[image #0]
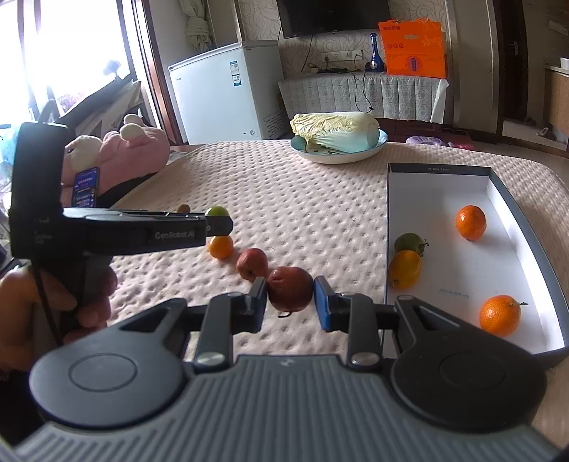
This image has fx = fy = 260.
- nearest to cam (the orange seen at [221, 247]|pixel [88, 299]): pixel [88, 299]
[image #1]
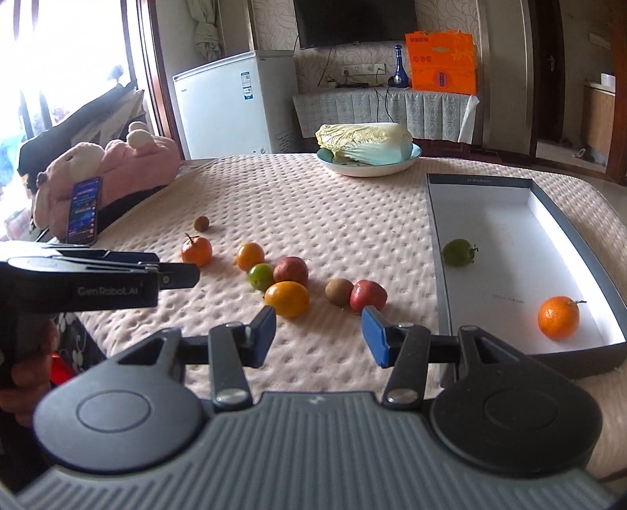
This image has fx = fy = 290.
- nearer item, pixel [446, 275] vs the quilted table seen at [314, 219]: pixel [446, 275]
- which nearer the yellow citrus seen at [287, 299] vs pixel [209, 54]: yellow citrus seen at [287, 299]
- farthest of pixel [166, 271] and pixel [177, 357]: pixel [166, 271]
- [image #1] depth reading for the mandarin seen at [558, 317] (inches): 6.4
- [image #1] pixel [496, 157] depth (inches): 68.9
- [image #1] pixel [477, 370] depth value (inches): 2.4
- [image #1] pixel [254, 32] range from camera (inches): 80.8
